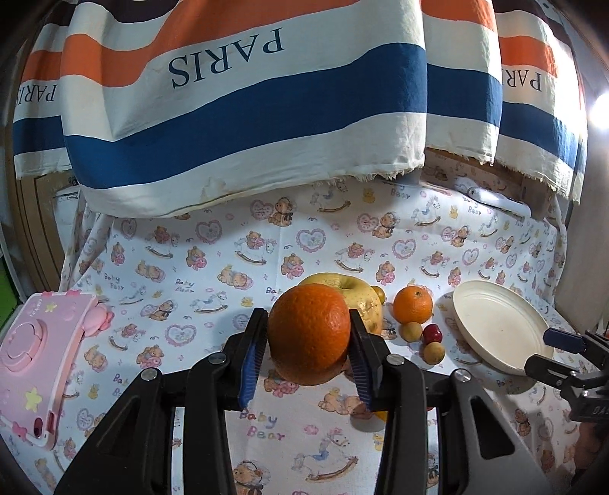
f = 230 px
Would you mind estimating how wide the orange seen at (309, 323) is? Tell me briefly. A gripper closing on the orange seen at (309, 323) needs an opening of about 1.4 in.
